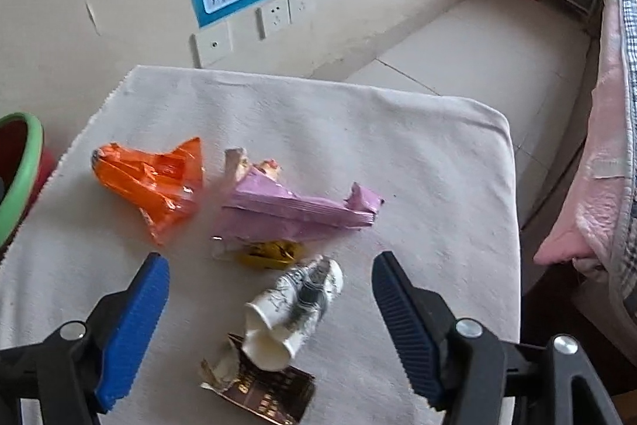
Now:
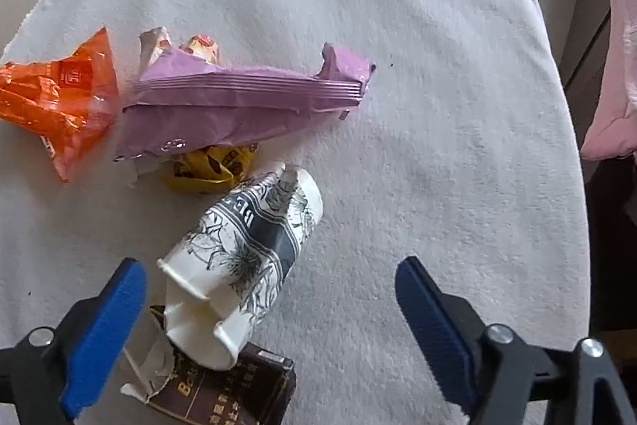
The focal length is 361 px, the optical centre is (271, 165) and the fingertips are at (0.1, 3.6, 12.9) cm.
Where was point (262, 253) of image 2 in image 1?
[307, 306]
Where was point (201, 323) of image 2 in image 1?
[266, 344]
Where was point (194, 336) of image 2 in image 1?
[261, 351]
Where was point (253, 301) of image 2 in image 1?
[304, 329]
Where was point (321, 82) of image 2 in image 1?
[352, 211]
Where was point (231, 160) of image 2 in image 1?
[288, 249]
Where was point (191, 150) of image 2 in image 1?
[269, 241]
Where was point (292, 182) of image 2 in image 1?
[326, 267]
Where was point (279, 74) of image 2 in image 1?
[327, 203]
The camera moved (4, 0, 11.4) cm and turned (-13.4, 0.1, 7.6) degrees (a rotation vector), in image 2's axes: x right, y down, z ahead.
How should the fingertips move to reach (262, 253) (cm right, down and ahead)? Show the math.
In image 1: (307, 306)
Lens distortion: too large to triangulate
Depth by eye ≈ 14.1 cm
Right of the camera = (x - centre x) * depth / focal length = (262 - 271) * 14.1 / 361 = -0.4 cm
Down from the camera = (y - centre y) * depth / focal length = (253 - 165) * 14.1 / 361 = 3.4 cm
Offset = (right, down, depth) - fingertips = (-0.4, 3.4, 14.1) - (0.1, 3.6, 12.9) = (-0.5, -0.2, 1.2) cm
Between the fingers? maybe
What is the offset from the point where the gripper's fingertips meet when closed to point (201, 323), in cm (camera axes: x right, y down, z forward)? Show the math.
In image 1: (266, 344)
Lens distortion: too large to triangulate
Depth by eye ≈ 13.1 cm
Right of the camera ≈ -2.7 cm
Down from the camera ≈ 6.3 cm
Offset = (right, down, depth) - fingertips = (-2.7, 6.3, 13.1) - (0.1, 3.6, 12.9) = (-2.8, 2.7, 0.2) cm
Between the fingers? no
